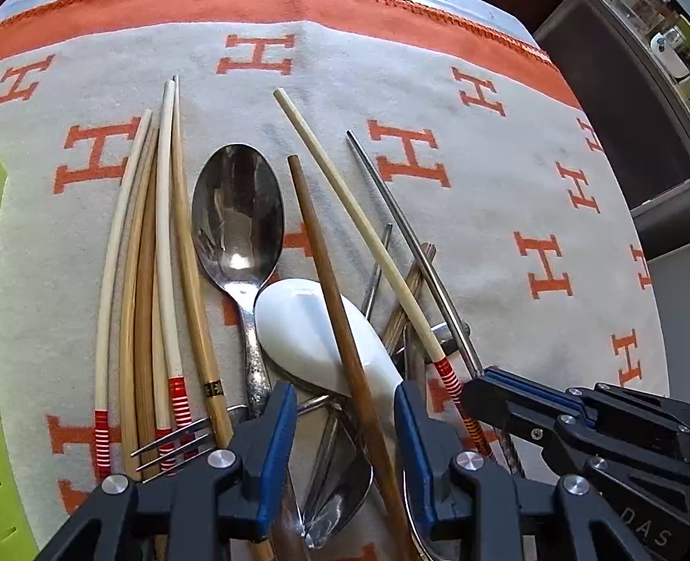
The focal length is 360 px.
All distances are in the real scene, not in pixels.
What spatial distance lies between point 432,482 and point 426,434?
0.70 inches

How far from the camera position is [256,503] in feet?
0.218

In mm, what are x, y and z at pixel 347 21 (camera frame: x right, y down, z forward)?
(3, -205, 231)

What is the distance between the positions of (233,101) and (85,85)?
101mm

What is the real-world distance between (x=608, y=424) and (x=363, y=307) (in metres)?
0.131

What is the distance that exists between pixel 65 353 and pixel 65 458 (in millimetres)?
45

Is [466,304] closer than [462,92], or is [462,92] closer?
[466,304]

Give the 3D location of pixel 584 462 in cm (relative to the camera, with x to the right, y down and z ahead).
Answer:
(7.9, 5.8, 8.7)

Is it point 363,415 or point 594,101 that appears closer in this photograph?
point 363,415

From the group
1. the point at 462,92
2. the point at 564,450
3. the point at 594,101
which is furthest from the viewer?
the point at 594,101

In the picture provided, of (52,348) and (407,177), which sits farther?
(407,177)

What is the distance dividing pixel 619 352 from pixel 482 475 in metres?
0.236

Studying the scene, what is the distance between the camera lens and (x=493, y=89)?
26.2 cm

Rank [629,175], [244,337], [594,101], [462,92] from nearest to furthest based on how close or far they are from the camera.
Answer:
[244,337], [462,92], [629,175], [594,101]

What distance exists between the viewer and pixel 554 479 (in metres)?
0.166

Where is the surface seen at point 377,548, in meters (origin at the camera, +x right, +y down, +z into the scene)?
(0.015, 0.119, 0.128)

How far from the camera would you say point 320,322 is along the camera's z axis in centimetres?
13.8

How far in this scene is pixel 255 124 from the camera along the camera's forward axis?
17.6 cm

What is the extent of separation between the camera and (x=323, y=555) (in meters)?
0.121

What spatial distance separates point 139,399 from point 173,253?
6.2 centimetres

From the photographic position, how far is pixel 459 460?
0.246ft

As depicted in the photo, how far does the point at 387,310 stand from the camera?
0.546ft

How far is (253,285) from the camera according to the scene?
14.6 centimetres
